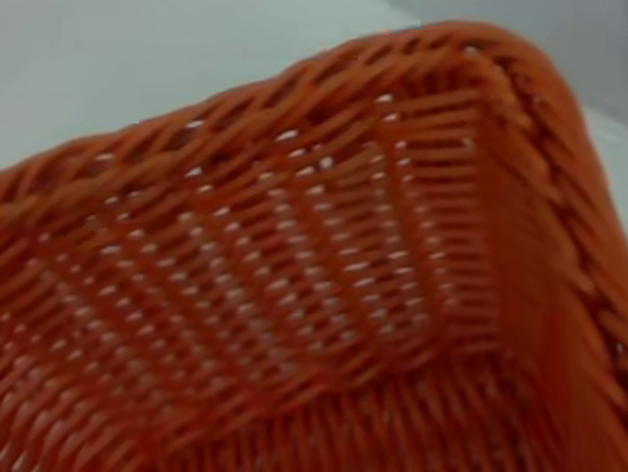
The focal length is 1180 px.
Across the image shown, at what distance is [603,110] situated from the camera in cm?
39.7

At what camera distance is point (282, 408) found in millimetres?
360

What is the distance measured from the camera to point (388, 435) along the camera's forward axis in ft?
1.13

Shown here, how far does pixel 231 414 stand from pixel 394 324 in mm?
56

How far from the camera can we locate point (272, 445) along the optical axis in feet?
1.17

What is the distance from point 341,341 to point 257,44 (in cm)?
16.6

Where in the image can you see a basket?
(314,333)

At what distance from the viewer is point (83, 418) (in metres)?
0.35

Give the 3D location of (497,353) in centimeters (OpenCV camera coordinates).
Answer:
(5.4, 3.5, 35.0)

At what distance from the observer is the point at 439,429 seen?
341 mm

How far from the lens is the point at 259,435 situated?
35.8cm

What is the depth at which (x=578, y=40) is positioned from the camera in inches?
14.84

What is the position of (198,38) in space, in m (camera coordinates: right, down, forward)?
(-0.047, -0.081, 0.487)

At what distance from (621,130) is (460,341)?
0.10 m
